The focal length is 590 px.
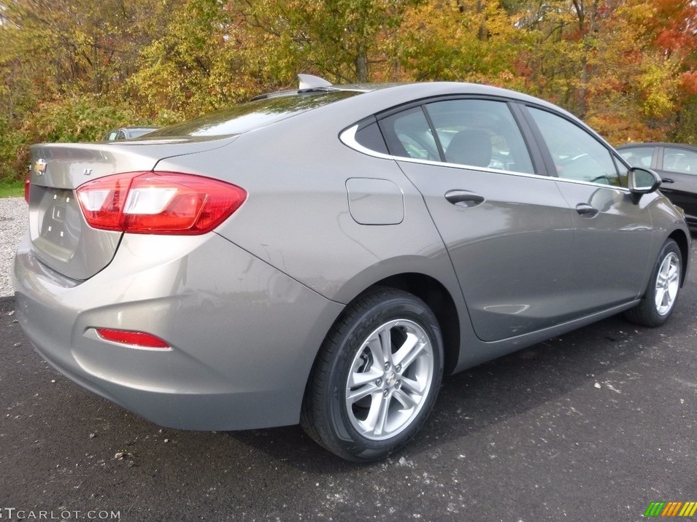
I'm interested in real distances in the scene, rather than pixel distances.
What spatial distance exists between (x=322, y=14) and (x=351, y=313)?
12.3m

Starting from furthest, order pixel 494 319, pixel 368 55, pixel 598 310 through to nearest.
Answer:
pixel 368 55
pixel 598 310
pixel 494 319

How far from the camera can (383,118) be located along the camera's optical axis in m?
2.56

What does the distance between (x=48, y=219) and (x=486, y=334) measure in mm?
2028

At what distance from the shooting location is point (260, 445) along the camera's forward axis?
8.64 feet

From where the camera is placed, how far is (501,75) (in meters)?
17.0

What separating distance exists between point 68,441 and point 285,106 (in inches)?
71.2

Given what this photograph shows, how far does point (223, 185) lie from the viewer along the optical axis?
1989 millimetres

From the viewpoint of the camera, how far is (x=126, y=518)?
2.11 metres

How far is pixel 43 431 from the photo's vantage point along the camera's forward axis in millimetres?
2733

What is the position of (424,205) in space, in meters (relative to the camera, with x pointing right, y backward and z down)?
(0.32, -2.47, -0.23)

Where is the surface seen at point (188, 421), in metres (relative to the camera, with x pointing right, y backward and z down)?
(-0.56, -2.05, 0.56)

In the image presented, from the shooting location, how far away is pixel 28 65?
731 inches

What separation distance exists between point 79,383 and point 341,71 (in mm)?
13554

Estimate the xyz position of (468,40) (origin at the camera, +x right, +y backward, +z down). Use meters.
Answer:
(3.37, -16.52, -6.22)

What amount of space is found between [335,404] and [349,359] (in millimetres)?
181

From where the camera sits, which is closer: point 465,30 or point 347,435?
point 347,435

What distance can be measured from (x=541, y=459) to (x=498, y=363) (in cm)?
112

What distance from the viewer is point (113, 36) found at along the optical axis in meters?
20.4

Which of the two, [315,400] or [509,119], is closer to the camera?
[315,400]

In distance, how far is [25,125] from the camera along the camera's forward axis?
15782 mm

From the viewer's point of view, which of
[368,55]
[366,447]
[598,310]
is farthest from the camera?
[368,55]

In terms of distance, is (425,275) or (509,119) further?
(509,119)
